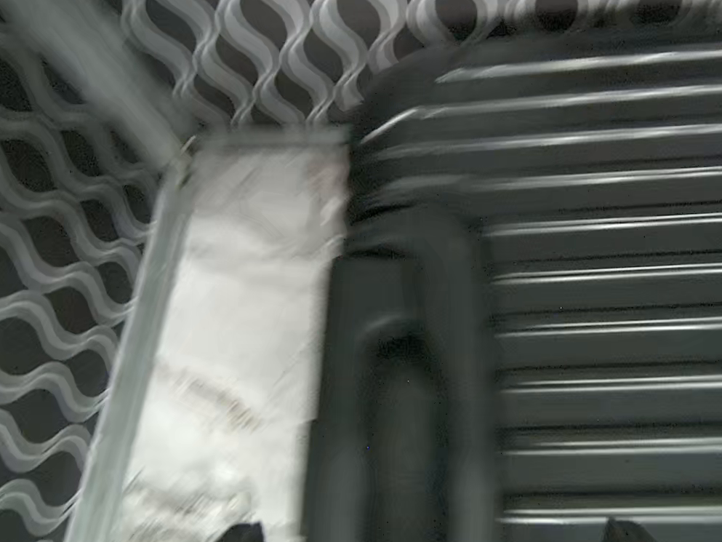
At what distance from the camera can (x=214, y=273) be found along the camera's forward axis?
1.550ft

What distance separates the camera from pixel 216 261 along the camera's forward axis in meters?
0.477

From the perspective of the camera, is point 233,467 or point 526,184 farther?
point 233,467

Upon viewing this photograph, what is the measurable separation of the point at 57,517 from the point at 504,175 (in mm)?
448

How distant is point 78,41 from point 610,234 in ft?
1.529

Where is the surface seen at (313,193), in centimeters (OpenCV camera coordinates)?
(-4.0, -6.8, 48.3)

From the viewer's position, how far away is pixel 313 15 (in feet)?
1.407

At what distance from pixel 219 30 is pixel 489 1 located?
23.5 centimetres

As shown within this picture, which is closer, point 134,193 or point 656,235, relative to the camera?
point 656,235

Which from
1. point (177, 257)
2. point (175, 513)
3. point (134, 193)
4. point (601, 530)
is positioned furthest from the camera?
point (134, 193)

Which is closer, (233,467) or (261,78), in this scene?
(233,467)

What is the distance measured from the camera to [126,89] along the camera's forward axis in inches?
20.13

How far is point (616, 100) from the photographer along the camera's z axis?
0.194 metres

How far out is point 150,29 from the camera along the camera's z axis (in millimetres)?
473

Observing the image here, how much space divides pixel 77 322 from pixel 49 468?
0.112m

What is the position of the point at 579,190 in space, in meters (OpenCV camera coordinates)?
(0.087, -0.030, 0.183)

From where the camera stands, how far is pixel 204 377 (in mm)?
434

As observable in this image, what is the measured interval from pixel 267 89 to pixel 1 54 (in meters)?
0.196

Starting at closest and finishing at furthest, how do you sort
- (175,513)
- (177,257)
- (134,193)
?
(175,513) < (177,257) < (134,193)

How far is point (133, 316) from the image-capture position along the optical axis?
0.475m

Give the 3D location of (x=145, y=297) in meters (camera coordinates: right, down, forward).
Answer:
(-0.189, 0.023, 0.481)

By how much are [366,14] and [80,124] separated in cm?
26.6

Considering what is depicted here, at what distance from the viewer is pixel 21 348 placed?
417 millimetres
